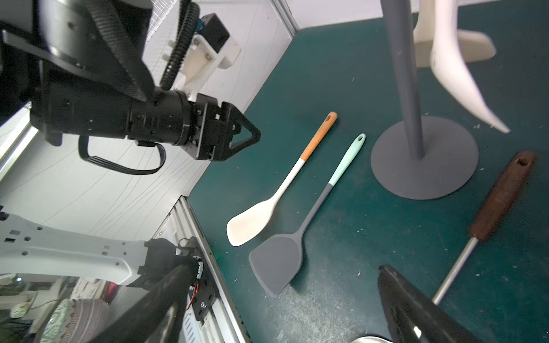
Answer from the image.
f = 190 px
Input: The point at [377, 177] — depth, in centimeters? Reply in plain English.
Output: I'd estimate 33.5 cm.
Input: which of the point at [320, 148] and the brown-handled steel spatula at [502, 196] does the camera see from farther away
Reply in plain English.
Output: The point at [320, 148] is the farther one.
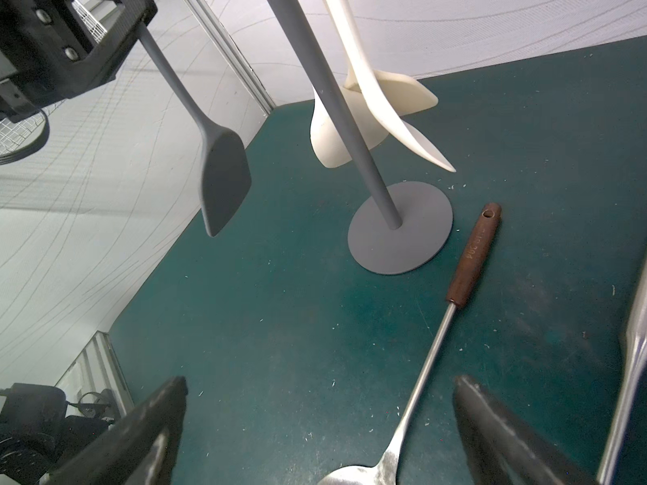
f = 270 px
Input: The rack at [400, 238] — depth, in centimeters? Reply in plain English.
Output: I'd estimate 35.6 cm.
Input: which of the point at [303, 225] and the point at [532, 373] does the camera see from farther away
Reply in plain English.
Output: The point at [303, 225] is the farther one.
